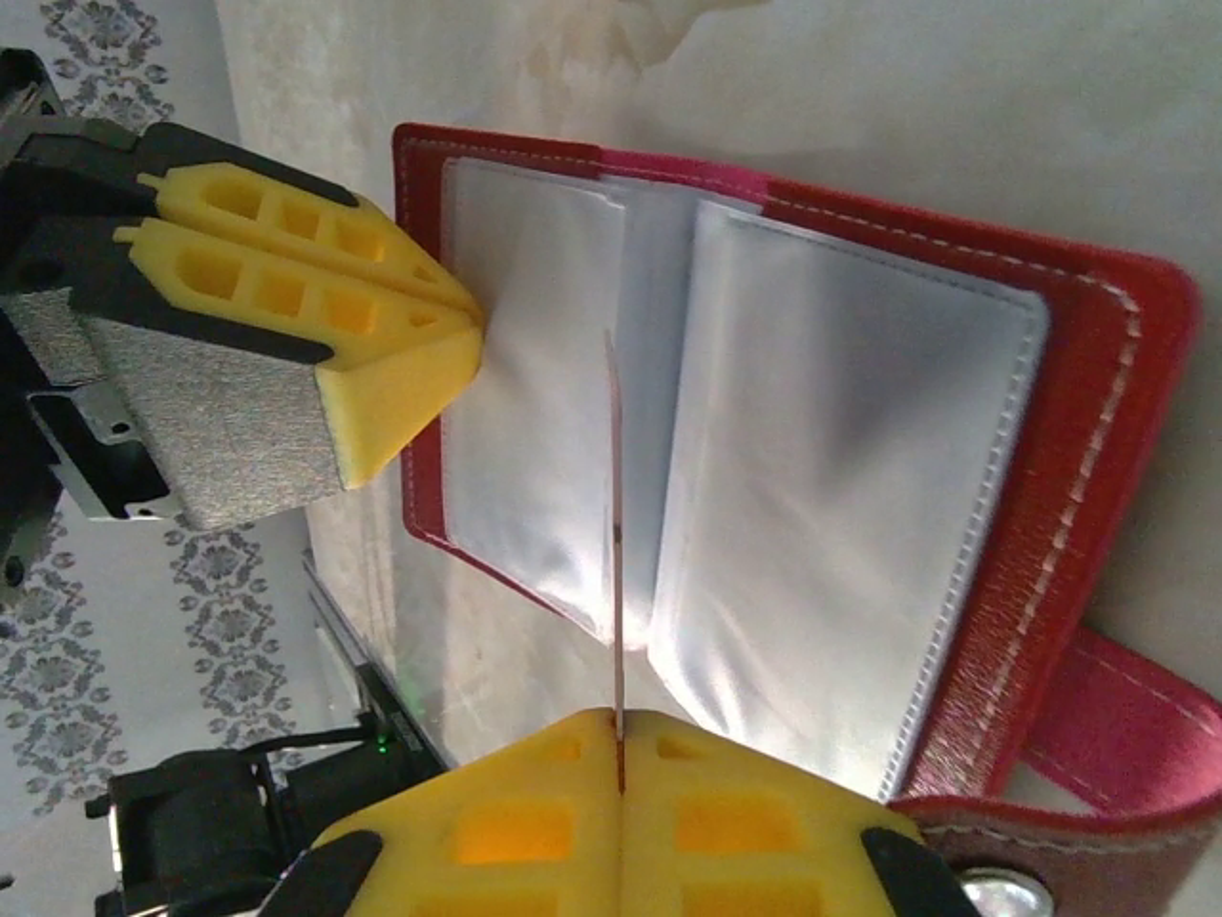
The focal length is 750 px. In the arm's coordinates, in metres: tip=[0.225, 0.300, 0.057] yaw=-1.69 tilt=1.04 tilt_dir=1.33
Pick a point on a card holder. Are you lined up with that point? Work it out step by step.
Card holder: at (841, 440)
Going straight down, the gripper lands at: (847, 654)
Gap right in the picture ≈ -0.005 m
Gap up in the picture ≈ 0.033 m
Picture right, in the arm's axes = (cos(yaw), sin(yaw)) = (cos(-1.69), sin(-1.69)) = (-0.119, -0.993)
Picture up, in the arm's axes = (-sin(yaw), cos(yaw)) = (0.993, -0.119)
Move = gap right · picture right + gap up · picture up = -0.005 · (-0.119, -0.993) + 0.033 · (0.993, -0.119) = (0.033, 0.001) m
Goal = tip + move = (0.225, 0.300) + (0.033, 0.001) = (0.258, 0.301) m
Distance to move = √(0.033² + 0.001²) = 0.033 m
Lined up (within 0.02 m)? 0.033 ≥ 0.02, so no
